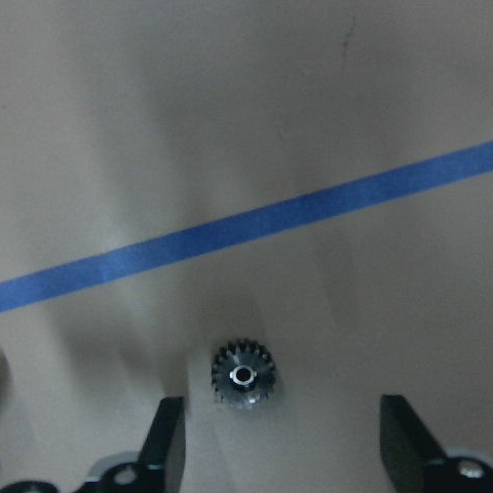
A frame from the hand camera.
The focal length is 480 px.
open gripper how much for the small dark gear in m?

0.023m

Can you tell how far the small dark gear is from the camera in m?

0.176m

